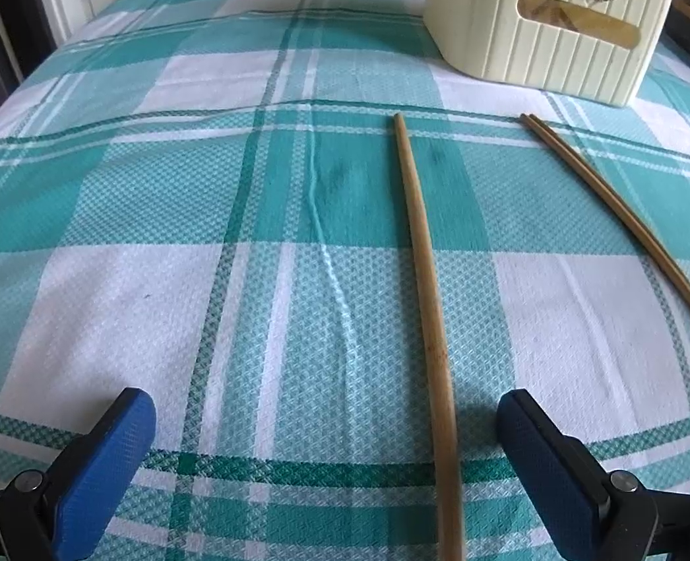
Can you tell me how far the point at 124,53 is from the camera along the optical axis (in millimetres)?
257

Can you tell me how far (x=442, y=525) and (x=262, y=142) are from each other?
0.553ft

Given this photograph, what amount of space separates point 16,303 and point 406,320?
0.496 ft

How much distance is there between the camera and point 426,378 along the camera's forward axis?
0.118m

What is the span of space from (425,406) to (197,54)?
26.9 cm

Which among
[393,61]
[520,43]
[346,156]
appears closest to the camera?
[346,156]

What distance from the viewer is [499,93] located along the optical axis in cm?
22.1

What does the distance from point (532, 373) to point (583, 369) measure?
0.83 inches

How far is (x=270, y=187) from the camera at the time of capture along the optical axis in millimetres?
163

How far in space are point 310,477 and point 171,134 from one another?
0.172 m

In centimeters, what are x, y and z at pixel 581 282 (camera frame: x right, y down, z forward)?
(9.3, 0.1, 14.1)

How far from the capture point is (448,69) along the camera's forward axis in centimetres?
23.5

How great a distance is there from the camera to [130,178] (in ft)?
0.545

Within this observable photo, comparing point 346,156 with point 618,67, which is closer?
point 346,156

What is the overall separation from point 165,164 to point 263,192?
5.4cm

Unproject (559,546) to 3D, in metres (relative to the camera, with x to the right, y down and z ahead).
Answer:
(0.048, 0.058, 0.066)

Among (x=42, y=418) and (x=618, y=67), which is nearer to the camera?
(x=42, y=418)

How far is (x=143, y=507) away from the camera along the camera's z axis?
90 millimetres

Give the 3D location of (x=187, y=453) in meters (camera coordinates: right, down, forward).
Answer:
(-0.044, 0.049, 0.101)

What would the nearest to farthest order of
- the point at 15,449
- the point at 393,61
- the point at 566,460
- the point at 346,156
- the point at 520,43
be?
the point at 566,460, the point at 15,449, the point at 346,156, the point at 520,43, the point at 393,61

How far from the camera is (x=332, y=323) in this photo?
12.8 cm

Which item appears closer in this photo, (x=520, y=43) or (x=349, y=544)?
(x=349, y=544)

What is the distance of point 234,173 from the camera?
0.549 feet
